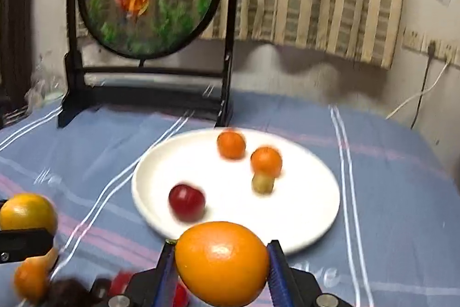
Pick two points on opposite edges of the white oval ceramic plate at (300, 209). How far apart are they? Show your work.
True size ≈ 25.2 cm
Opposite edges: (134, 174), (339, 201)
Apparent size = sqrt((339 - 134)^2 + (201 - 174)^2) = 207 px
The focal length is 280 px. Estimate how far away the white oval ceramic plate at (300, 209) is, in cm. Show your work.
Distance = focal length * true size / apparent size = 280 * 25.2 / 207 = 34.1 cm
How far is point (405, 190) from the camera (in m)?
0.37
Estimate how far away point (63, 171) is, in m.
0.39
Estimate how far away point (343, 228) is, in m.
0.32
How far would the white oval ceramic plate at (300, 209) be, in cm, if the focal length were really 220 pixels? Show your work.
Distance = focal length * true size / apparent size = 220 * 25.2 / 207 = 26.8 cm
